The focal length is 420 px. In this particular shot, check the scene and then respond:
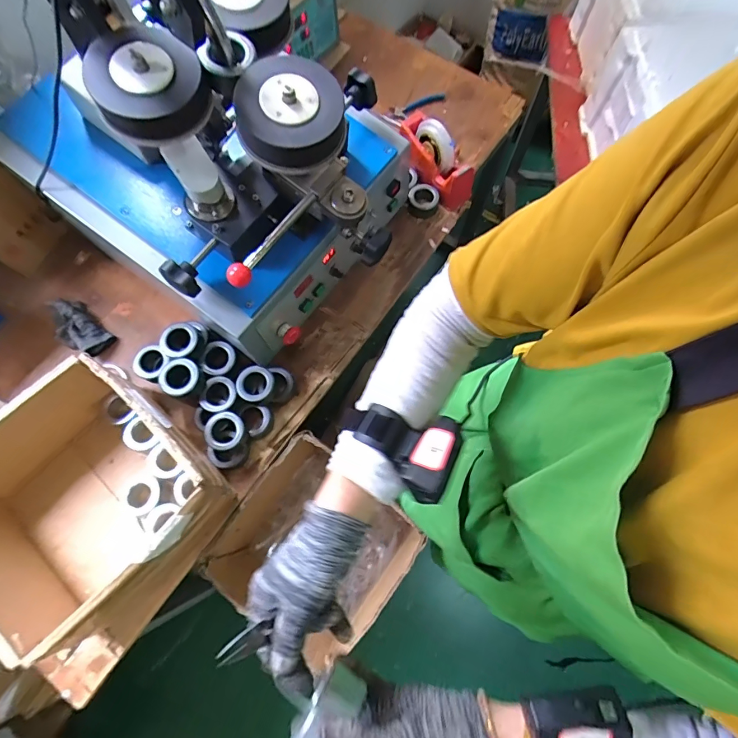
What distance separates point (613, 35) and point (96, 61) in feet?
3.77

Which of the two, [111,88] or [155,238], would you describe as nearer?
[111,88]

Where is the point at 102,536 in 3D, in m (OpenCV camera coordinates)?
(-0.465, 0.292, 0.727)

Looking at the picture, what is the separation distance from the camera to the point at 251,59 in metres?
0.50

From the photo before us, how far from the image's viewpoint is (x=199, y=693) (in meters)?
1.27

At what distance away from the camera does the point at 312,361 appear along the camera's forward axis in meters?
0.84

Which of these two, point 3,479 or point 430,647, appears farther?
point 430,647

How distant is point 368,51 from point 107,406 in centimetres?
96.7

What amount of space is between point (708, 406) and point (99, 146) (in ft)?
2.87

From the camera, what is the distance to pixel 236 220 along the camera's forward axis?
2.060 ft

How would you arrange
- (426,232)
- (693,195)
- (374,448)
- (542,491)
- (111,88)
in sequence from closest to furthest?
(693,195), (542,491), (374,448), (111,88), (426,232)

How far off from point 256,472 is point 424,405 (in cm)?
51.8

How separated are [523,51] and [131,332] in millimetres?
1581

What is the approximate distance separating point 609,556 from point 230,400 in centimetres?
66.3

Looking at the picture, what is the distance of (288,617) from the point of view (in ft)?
0.99

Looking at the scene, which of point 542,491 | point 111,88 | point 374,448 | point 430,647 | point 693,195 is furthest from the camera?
point 430,647

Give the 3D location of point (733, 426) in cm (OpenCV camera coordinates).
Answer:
(16.7, 2.7, 19.0)

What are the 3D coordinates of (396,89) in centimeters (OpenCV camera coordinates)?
(6.7, -69.3, 103.2)

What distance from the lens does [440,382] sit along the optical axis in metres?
0.35

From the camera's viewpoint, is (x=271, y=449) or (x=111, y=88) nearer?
(x=111, y=88)

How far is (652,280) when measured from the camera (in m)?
0.21

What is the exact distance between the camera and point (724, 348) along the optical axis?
185 mm

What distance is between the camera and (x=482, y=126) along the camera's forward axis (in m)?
1.00
